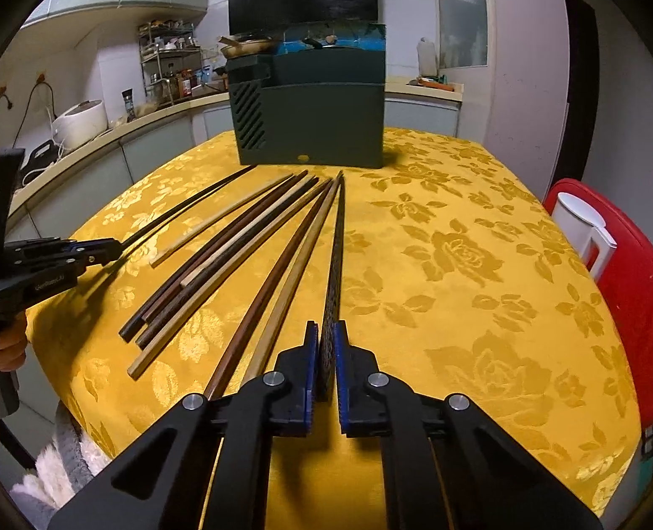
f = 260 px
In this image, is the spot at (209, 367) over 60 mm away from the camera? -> yes
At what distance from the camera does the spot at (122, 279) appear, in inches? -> around 6.8 in
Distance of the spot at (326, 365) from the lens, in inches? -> around 4.7 in
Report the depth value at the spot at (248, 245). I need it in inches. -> around 7.5 in
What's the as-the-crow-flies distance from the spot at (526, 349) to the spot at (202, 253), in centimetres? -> around 23.7 cm
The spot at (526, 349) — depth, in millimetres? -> around 116 mm
